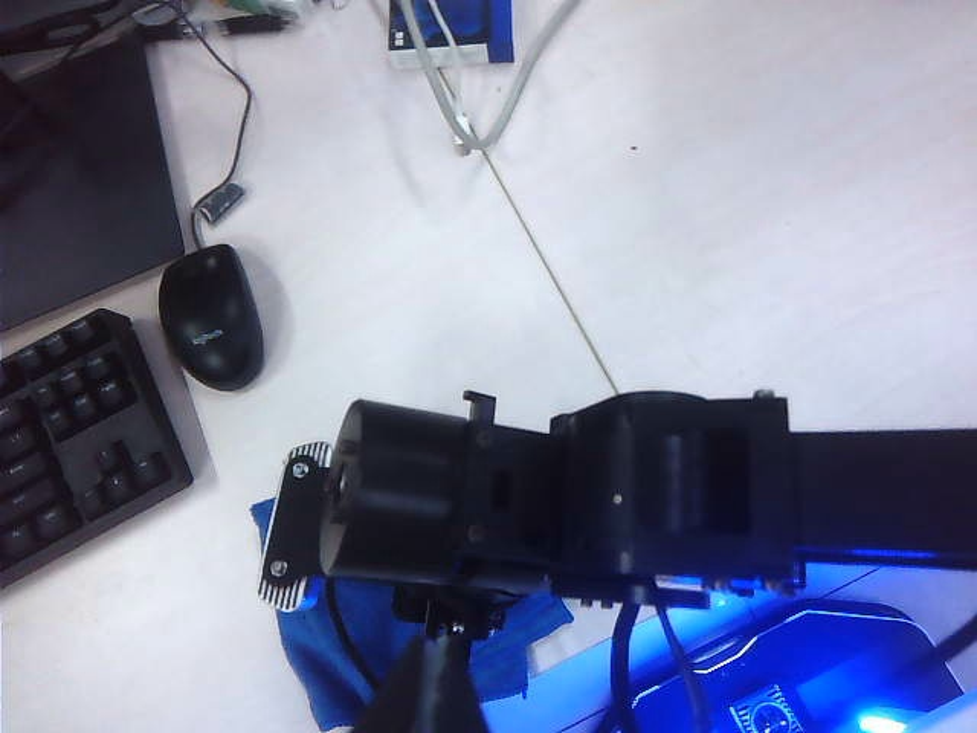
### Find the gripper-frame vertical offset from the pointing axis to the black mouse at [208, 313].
Down 11.6 cm.

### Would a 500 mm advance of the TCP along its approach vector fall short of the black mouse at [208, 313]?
No.

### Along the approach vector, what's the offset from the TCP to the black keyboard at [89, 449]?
About 30.5 cm.

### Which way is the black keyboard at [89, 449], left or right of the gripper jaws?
Left.

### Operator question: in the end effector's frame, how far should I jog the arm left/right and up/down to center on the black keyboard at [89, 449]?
Left 26.3 cm; down 18.7 cm.

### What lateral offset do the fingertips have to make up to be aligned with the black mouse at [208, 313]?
Left 19.3 cm.

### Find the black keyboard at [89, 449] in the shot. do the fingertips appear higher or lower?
Lower.

